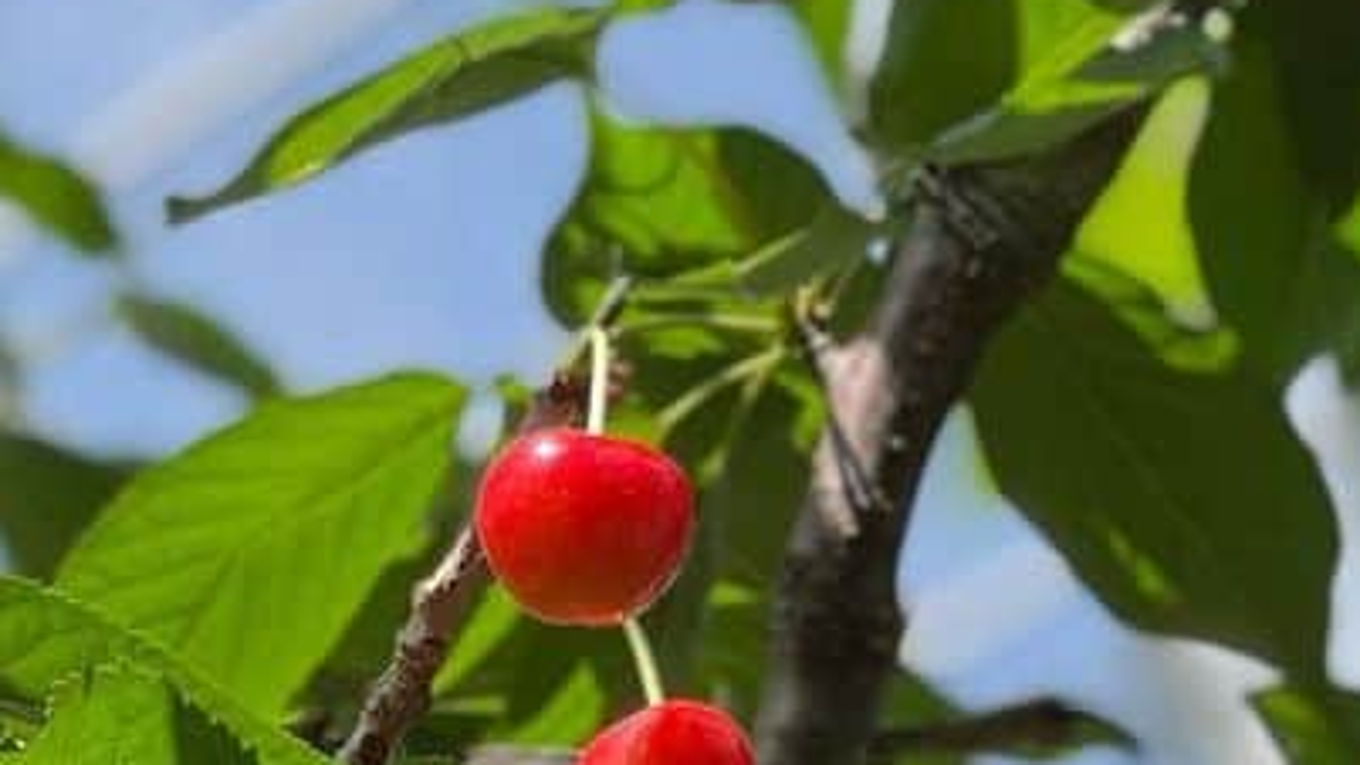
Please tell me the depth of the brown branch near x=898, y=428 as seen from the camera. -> 0.86 metres
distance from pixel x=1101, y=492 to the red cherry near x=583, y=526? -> 0.17 metres
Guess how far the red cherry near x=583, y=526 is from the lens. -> 0.78 metres
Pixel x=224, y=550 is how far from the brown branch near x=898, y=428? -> 0.09 metres
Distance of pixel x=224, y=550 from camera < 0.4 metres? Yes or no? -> no
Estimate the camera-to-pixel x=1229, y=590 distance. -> 0.92 metres
